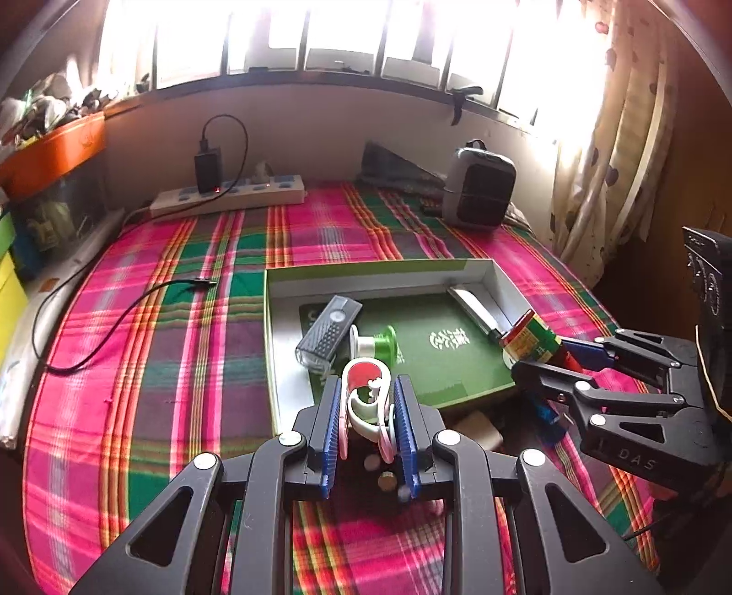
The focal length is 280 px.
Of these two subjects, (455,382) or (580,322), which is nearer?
(455,382)

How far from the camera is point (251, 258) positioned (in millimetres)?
292

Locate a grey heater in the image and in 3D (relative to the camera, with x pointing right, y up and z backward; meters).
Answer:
(478,187), at (0.170, 0.185, -0.371)

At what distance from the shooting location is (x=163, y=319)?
0.703 ft

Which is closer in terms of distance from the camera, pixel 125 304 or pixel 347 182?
pixel 125 304

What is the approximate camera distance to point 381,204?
44.8 cm

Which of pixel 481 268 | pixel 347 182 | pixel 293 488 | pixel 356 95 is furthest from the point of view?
pixel 347 182

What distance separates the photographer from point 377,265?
25.7 centimetres

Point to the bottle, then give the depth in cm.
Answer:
[530,338], 14.4 cm

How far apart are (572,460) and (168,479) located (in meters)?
0.306

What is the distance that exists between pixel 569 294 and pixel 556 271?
6.2 centimetres

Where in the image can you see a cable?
(117, 324)

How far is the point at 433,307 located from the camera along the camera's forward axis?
0.271 m

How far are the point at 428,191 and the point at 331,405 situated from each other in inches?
19.49

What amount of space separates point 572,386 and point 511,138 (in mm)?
636

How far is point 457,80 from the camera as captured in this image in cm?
41.5

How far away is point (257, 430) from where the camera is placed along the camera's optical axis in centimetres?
16.5

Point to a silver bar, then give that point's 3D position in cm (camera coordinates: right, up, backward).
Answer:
(473, 309), at (10.6, 0.2, -26.2)

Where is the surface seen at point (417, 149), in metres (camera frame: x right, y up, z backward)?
(0.104, 0.322, -0.492)

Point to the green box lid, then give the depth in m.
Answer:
[379, 267], 0.259 m

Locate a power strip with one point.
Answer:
(228, 194)

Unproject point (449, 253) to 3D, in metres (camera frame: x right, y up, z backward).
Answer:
(0.113, 0.077, -0.362)

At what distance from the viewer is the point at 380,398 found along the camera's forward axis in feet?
0.369
